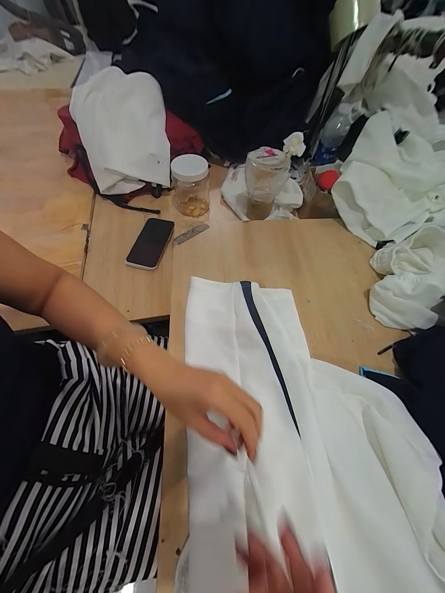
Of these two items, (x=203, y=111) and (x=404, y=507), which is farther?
(x=203, y=111)

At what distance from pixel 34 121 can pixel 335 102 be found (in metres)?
1.056

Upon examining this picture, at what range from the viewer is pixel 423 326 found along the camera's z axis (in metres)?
0.374

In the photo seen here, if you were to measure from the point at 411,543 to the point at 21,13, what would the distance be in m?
2.036

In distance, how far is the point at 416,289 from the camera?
1.207ft

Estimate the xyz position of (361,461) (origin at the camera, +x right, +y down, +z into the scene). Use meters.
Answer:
(0.188, 0.224, 0.279)

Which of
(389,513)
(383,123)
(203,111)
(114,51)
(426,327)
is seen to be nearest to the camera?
(389,513)

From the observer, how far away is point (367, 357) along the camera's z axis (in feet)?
1.224

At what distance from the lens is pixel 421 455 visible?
26.8cm

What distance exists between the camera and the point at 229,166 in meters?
0.720

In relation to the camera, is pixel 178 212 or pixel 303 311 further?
pixel 178 212

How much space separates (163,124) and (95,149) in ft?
0.649

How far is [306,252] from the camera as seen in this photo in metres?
0.486

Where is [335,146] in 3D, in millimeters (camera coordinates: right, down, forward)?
(319, -422, 579)

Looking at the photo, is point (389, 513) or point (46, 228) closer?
point (389, 513)

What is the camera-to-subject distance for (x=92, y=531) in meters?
0.286

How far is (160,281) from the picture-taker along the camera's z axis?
0.485m

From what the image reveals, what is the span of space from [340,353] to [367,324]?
91 millimetres

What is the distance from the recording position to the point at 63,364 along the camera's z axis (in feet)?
1.078

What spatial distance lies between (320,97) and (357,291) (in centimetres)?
64.2

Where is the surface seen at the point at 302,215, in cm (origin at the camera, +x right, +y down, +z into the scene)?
(23.2, -23.7, 60.0)

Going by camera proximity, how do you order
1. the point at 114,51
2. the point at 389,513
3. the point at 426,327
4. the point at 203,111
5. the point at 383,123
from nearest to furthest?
1. the point at 389,513
2. the point at 426,327
3. the point at 383,123
4. the point at 203,111
5. the point at 114,51

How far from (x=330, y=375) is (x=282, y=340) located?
0.098 meters
